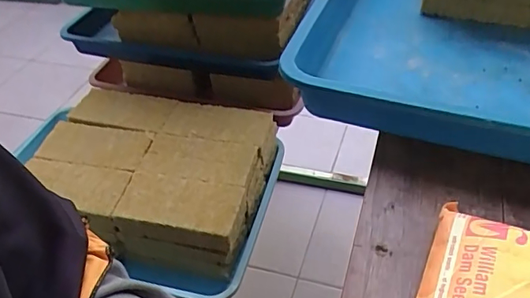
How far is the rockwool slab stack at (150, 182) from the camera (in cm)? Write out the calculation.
Opposite edges: (26, 161), (255, 212)
Real size ~ 33.7 cm
Size in pixels = sqrt((255 - 26)**2 + (212 - 161)**2) = 235 px
Focal length ~ 490 px
Depth = focal length * real size / size in pixels = 490 * 33.7 / 235 = 70.3 cm
